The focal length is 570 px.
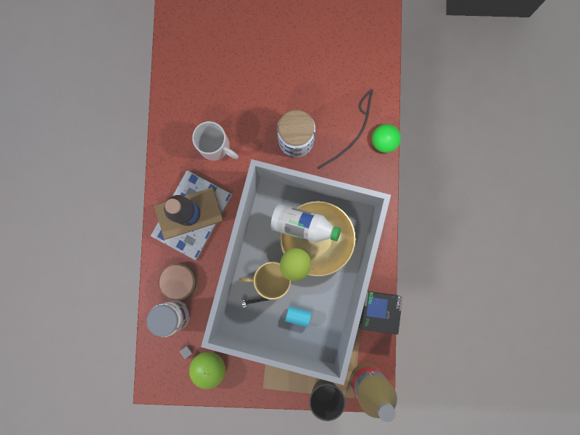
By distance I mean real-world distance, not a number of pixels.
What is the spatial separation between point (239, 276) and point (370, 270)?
1.088 ft

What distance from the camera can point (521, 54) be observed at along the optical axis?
2335mm

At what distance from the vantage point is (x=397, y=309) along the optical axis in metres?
1.26

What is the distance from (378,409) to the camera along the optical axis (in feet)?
3.39

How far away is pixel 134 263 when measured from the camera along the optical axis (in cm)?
228.2

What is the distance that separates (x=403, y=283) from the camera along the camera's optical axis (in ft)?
7.43

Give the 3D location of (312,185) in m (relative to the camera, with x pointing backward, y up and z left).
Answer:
(-1.262, 0.071, -0.049)

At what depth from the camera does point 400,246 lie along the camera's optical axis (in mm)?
2276

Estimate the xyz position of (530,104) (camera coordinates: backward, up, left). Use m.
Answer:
(-2.318, 0.459, -0.973)

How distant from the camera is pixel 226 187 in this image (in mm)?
1365

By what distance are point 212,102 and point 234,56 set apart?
0.408 ft

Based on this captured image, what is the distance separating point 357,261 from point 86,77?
1.56 metres

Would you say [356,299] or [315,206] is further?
[315,206]

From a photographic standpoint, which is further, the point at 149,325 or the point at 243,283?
the point at 243,283

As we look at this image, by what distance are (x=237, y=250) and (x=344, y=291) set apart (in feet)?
0.89

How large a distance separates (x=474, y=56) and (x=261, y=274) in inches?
59.60

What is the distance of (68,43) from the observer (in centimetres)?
235.9

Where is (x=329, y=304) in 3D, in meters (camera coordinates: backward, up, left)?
(-1.336, -0.204, -0.092)

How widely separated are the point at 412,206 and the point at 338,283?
1.04 meters

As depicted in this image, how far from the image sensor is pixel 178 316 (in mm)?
1217
